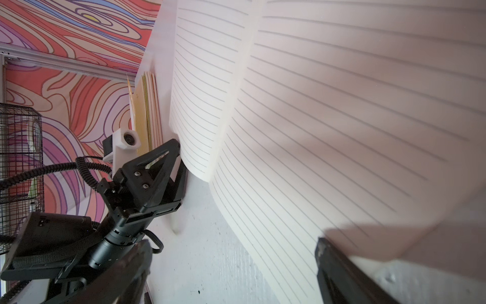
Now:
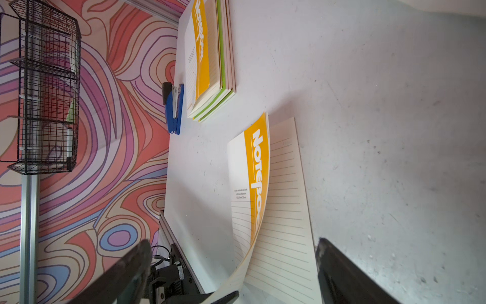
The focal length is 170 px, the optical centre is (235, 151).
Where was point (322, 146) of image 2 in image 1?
[200, 218]
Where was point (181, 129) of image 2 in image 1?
hidden
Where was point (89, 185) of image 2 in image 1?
hidden
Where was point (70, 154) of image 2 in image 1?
hidden
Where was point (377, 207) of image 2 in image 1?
[222, 272]
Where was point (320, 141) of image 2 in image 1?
[199, 214]
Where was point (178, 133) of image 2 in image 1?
hidden
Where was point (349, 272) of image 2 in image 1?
on the gripper
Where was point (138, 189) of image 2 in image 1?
hidden
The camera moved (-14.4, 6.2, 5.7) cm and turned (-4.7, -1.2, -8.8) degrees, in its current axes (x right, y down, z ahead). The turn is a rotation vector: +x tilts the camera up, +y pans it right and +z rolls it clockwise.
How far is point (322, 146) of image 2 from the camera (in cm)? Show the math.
Same point in image 1: (200, 218)
Lens distortion: small
With the camera's turn undone = (200, 218) rotated by (4.7, 1.2, 8.8) degrees = (196, 197)
Parallax in x = 196 - 322 = -126 px
Pixels from centre = 196 - 235 = -39 px
Depth = (focal length · move right - pixels from centre · move ahead) / parallax = (170 · (-14.4) - (-39) · 5.7) / (-126) = (-2448 - (-222.3)) / (-126) = -2225.7 / (-126) = 17.7 cm
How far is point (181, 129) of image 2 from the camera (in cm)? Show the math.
Same point in image 1: hidden, so can't triangulate
Estimated depth ≈ 55.5 cm
